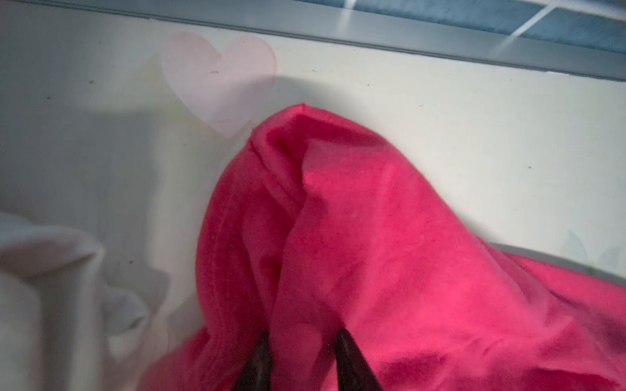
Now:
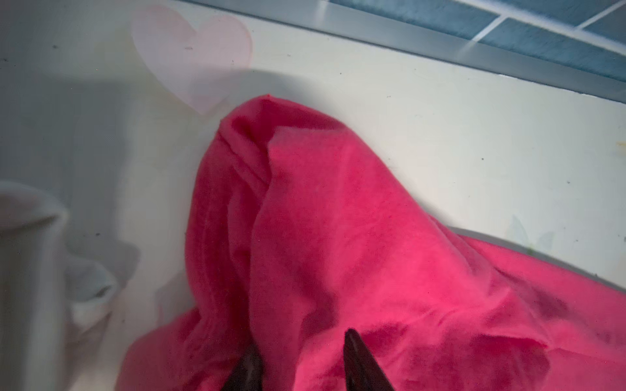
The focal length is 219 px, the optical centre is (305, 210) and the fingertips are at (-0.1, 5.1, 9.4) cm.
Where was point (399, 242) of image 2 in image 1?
[442, 267]
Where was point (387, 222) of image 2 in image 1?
[429, 246]
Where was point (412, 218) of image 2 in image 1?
[459, 242]
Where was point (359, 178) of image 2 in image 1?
[400, 199]
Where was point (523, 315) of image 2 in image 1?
[588, 348]
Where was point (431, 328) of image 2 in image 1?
[475, 358]
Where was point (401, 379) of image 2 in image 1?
out of view
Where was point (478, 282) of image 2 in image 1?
[534, 312]
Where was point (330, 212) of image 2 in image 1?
[367, 235]
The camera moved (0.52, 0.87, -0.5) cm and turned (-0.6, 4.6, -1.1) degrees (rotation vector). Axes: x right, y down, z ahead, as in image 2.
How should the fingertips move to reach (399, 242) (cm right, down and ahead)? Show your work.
In image 1: (442, 267)
Lens distortion: small
With the camera's turn undone = (442, 267) rotated by (0.6, -4.6, 1.1) degrees = (417, 264)
Disparity in y = 264 - 242 = 22 px
Pixels from centre = 264 - 210 = 54 px
Depth = (focal length × move down - pixels from centre × move ahead) / disparity = (219 × 0.87 - 54 × (-0.5)) / 22 = (190.53 - (-27)) / 22 = 217.53 / 22 = 9.9 cm
Right of the camera ≈ 4.2 cm
Down from the camera ≈ 1.3 cm
Offset = (right, down, depth) - fingertips = (4.2, 1.3, 9.9) - (-0.1, 5.1, 9.4) = (4.3, -3.8, 0.5) cm
Would the fingertips close on that exact spot? no
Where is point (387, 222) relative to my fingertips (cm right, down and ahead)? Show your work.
In image 1: (429, 246)
Lens distortion: small, but non-square pixels can throw off triangulation
Depth ≈ 10.3 cm
Right of the camera = (x - centre x) × depth / focal length = (387 - 305) × 10.3 / 219 = 3.9 cm
Down from the camera = (y - centre y) × depth / focal length = (222 - 210) × 10.3 / 219 = 0.6 cm
Offset = (right, down, depth) - fingertips = (3.9, 0.6, 10.3) - (-0.1, 5.1, 9.4) = (4.0, -4.5, 0.9) cm
Would the fingertips close on that exact spot? no
